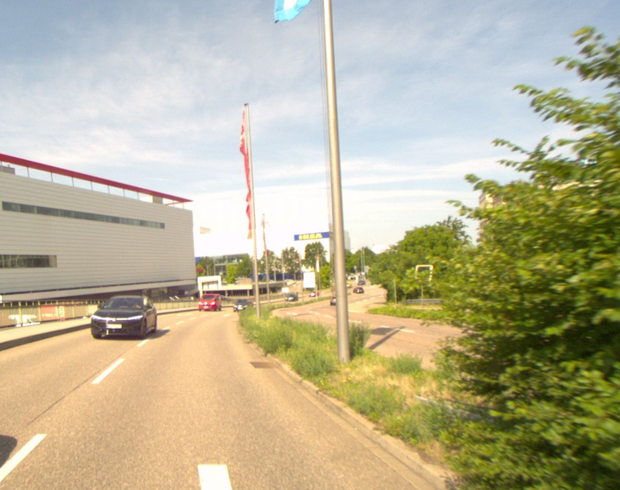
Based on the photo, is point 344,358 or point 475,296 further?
point 344,358

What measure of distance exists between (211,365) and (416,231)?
3073 inches

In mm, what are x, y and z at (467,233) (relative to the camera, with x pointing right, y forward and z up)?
(932, 3413, 49)

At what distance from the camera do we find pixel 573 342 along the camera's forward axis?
2.70 metres

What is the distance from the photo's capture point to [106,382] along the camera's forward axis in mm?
7755

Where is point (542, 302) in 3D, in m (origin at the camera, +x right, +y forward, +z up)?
(1.20, 2.97, -0.34)

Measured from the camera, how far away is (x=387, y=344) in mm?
13761

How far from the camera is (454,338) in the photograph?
326 centimetres

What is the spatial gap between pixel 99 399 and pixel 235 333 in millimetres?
13127

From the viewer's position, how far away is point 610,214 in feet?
8.38

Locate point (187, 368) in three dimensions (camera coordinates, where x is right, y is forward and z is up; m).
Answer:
(-2.73, 9.75, -2.73)

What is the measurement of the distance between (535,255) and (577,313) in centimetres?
38

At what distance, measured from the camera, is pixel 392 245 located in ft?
275

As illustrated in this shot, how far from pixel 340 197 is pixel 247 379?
3.83 metres

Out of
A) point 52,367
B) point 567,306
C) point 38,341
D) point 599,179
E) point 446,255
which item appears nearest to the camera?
point 567,306

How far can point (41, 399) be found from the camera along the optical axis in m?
6.19

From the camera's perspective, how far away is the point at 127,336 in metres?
14.2

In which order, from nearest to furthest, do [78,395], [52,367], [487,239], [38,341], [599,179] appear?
[599,179], [487,239], [78,395], [52,367], [38,341]

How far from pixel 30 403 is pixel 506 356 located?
628 cm

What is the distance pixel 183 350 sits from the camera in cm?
1317

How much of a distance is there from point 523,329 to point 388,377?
5142mm

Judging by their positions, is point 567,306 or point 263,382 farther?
point 263,382
